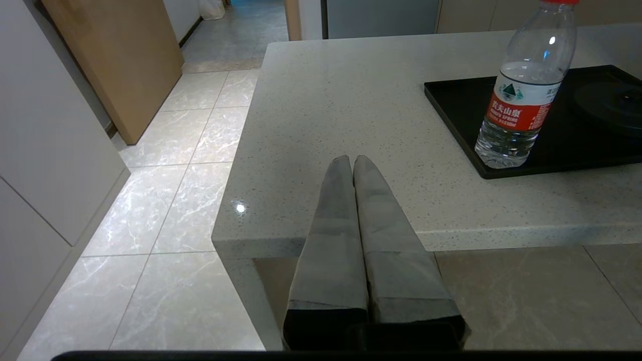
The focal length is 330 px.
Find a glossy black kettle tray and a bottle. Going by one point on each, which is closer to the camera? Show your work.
Glossy black kettle tray: at (576, 144), depth ~ 47.3 cm
Bottle: at (540, 50), depth ~ 34.9 cm
Comparison: 34.9 < 47.3
Answer: bottle
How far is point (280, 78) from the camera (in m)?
0.702
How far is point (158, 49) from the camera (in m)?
2.439
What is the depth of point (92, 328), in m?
1.201
